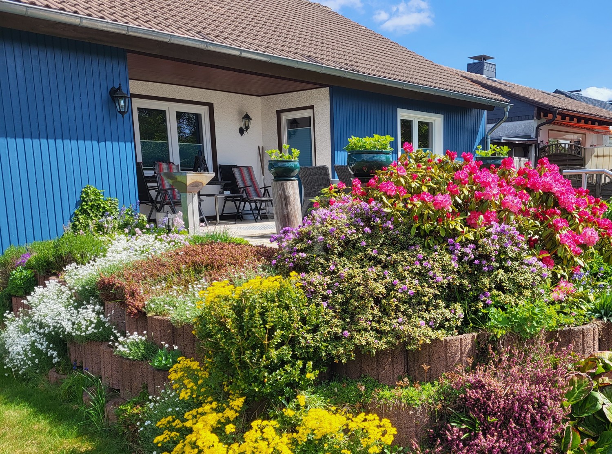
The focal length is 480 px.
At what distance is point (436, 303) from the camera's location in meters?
2.54

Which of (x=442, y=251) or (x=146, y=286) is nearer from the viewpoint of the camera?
(x=442, y=251)

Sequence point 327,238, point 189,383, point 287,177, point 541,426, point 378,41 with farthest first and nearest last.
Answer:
point 378,41, point 287,177, point 327,238, point 189,383, point 541,426

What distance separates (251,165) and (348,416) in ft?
26.8

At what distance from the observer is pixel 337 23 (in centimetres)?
1180

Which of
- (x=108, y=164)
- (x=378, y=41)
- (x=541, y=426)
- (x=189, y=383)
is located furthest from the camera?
(x=378, y=41)

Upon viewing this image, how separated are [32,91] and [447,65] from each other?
62.0 feet

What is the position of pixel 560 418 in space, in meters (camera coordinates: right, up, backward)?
(1.10, -0.83, -2.06)

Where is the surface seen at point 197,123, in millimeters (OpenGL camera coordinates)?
(-2110, 2003, -9234)

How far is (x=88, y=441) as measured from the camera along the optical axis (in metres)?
2.77

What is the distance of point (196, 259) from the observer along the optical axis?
12.0 ft

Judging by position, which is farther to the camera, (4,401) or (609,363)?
(4,401)

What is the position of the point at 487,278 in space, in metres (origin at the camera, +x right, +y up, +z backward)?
(1.00, -0.28, -2.61)

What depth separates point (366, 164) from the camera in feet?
14.6

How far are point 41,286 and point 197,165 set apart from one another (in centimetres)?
484

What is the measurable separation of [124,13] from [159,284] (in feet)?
13.6

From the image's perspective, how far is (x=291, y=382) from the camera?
2.28 meters

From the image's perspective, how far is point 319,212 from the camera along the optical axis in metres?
3.10

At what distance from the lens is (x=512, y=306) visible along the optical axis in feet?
8.18

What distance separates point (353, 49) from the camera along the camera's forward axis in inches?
383

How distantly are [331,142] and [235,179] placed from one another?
2.08 meters

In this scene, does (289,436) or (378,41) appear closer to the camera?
(289,436)

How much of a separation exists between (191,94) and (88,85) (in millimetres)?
3279
